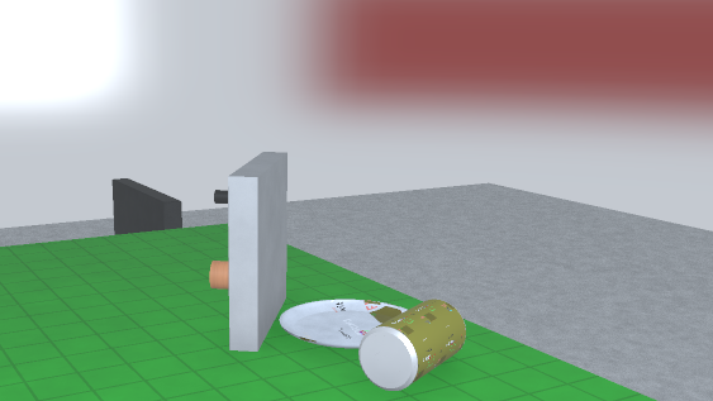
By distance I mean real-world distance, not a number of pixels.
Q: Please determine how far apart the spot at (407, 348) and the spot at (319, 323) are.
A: approximately 23.2 centimeters
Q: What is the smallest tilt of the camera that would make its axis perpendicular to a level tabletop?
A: approximately 80 deg
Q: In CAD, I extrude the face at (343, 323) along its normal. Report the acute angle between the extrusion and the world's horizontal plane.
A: approximately 90 deg
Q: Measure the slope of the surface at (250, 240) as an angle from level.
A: approximately 90 deg
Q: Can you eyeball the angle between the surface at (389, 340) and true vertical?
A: approximately 1 deg
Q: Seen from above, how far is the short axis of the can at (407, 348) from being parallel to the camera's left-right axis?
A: approximately 30 deg
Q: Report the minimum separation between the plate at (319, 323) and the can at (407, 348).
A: approximately 1.1 centimeters
